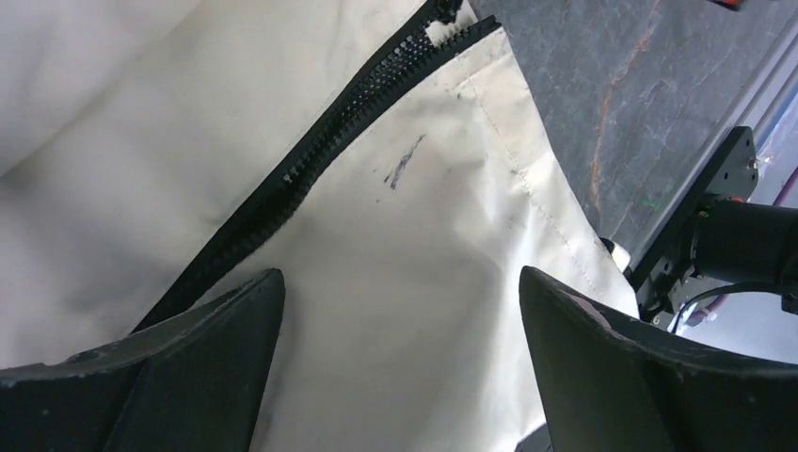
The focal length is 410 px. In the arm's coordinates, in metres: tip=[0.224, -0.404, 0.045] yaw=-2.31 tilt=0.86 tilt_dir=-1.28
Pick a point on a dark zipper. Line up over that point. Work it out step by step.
Dark zipper: at (311, 169)
Where the gripper would land: (400, 278)
Error right in the image: about -0.026 m
Error up in the image: about 0.040 m
Image right, in the arm's axes = (cos(yaw), sin(yaw)) = (cos(-2.31), sin(-2.31)) = (-0.674, -0.739)
Image up, in the arm's axes = (-sin(yaw), cos(yaw)) = (0.739, -0.674)
Move = error right * image right + error up * image up = -0.026 * (-0.674, -0.739) + 0.040 * (0.739, -0.674) = (0.047, -0.008) m
New position = tip + move = (0.224, -0.404) + (0.047, -0.008) = (0.271, -0.412) m
Distance to move = sqrt(0.047^2 + (-0.008)^2) = 0.048 m
Already lined up (within 0.02 m)? 0.048 >= 0.02, so no
